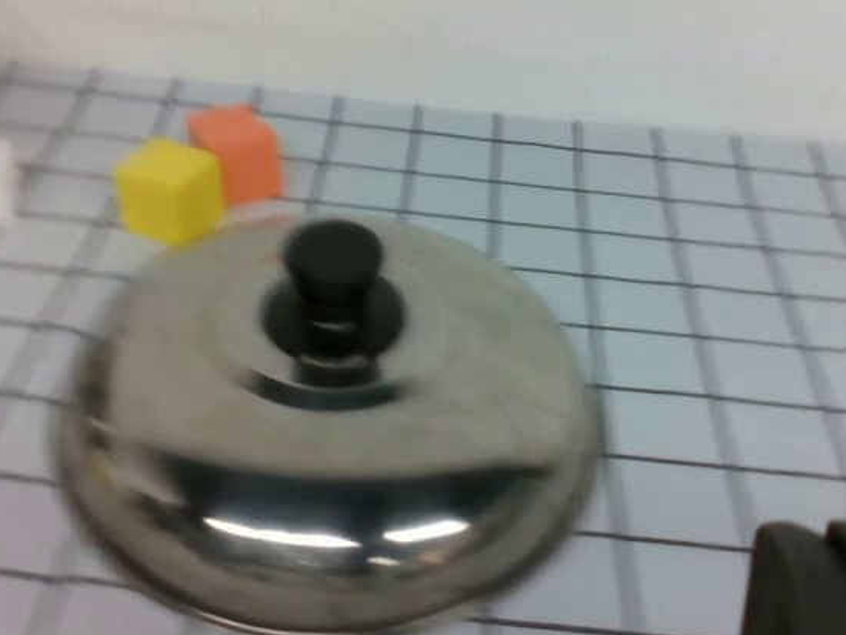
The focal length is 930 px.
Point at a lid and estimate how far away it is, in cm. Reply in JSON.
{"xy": [328, 431], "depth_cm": 32.0}
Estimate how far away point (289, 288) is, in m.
0.356
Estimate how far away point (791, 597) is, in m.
0.096
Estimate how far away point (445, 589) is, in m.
0.315
